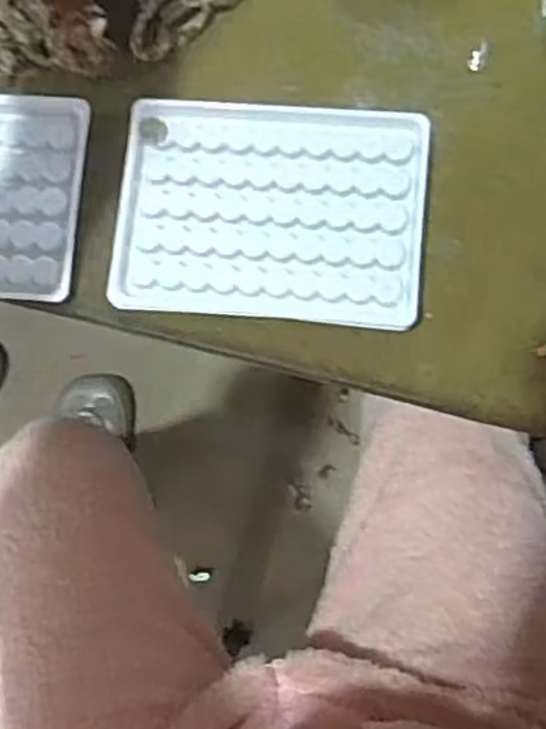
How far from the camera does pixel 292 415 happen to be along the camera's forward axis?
1033mm

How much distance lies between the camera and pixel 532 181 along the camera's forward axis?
36.0cm

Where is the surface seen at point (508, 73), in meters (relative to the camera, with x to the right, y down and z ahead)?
(0.109, -0.133, 0.370)

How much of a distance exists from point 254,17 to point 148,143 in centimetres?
8.1

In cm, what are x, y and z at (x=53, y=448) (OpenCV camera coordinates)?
(-16.2, 6.2, 58.9)

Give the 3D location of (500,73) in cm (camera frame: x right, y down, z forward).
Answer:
(10.5, -13.3, 36.9)

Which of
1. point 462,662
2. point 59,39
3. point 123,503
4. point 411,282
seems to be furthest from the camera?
point 123,503

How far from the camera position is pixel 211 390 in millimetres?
1056

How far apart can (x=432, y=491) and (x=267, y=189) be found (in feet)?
0.897

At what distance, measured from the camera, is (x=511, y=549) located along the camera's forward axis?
20.41 inches

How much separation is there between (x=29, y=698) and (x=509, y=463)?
1.172ft

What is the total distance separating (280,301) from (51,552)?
1.013 feet

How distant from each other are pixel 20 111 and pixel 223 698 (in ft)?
1.149

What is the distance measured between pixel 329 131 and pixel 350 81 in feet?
0.097

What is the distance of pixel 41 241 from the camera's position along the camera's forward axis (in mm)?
360

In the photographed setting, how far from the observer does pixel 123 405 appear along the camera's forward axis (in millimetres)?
1083

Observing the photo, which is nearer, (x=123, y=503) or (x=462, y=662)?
(x=462, y=662)

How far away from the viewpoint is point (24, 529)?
0.562m

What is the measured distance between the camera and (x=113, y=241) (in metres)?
0.348

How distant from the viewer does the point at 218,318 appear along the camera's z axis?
348mm

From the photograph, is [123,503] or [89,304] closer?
[89,304]

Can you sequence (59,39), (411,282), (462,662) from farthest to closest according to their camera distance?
(462,662)
(59,39)
(411,282)

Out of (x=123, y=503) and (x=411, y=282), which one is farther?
(x=123, y=503)
